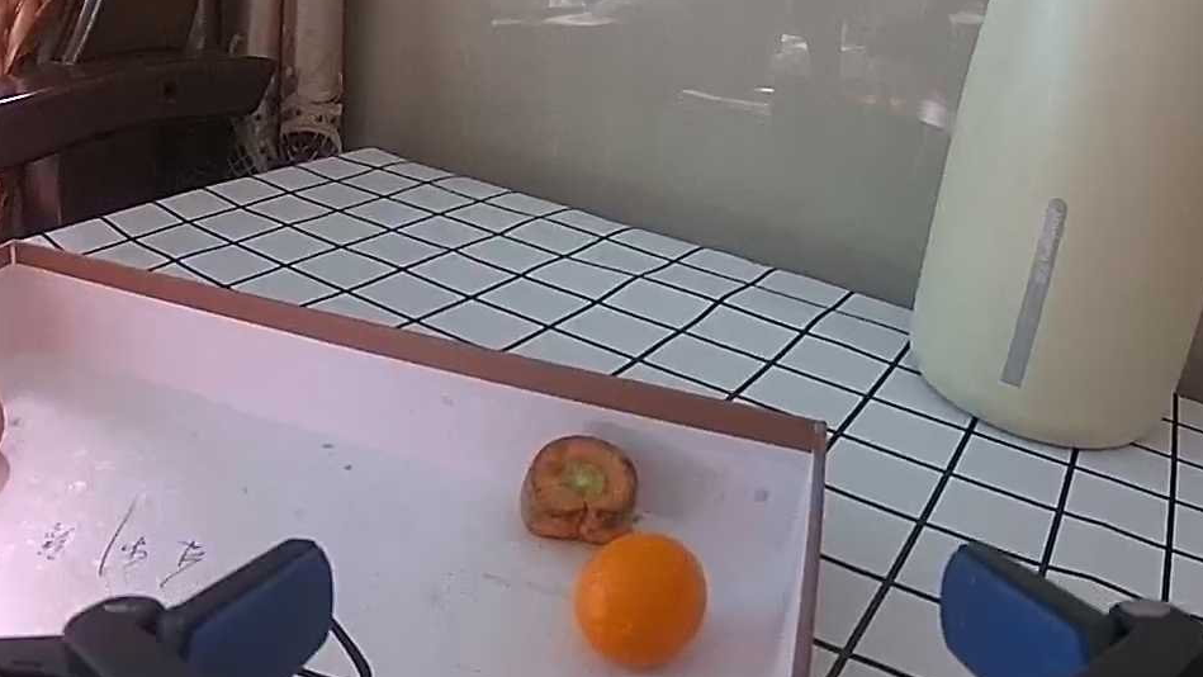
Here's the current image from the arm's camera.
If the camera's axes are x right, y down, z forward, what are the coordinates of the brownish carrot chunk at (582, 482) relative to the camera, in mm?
(-18, 46, 279)
